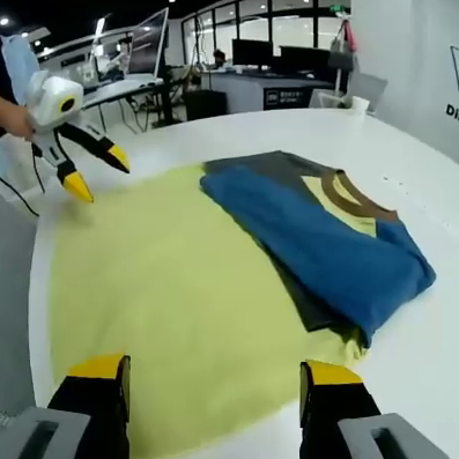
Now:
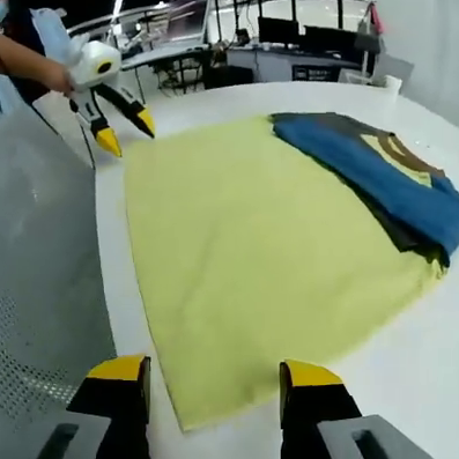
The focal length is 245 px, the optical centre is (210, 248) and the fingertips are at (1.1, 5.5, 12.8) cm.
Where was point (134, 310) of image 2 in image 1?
[48, 374]
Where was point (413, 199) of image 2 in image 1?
[341, 261]
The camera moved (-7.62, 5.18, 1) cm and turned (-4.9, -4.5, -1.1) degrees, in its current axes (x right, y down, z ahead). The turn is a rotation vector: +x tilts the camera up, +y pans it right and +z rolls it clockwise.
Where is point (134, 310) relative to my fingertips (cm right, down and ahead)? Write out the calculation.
Match in image 1: (48, 374)
Lens distortion: too large to triangulate
Depth by eye ≈ 16.8 cm
Right of the camera ≈ -5.5 cm
Down from the camera ≈ 4.5 cm
From the fingertips = (right, down, depth) - fingertips = (-5.5, 4.5, 16.8) - (1.1, 5.5, 12.8) = (-6.6, -1.0, 4.0) cm
Between the fingers? no
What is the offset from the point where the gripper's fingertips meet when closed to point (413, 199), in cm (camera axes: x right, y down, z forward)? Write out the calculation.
Match in image 1: (341, 261)
Lens distortion: too large to triangulate
Depth by eye ≈ 19.7 cm
Right of the camera ≈ 22.3 cm
Down from the camera ≈ -5.5 cm
From the fingertips = (right, down, depth) - fingertips = (22.3, -5.5, 19.7) - (1.1, 5.5, 12.8) = (21.2, -11.0, 6.9) cm
Between the fingers? no
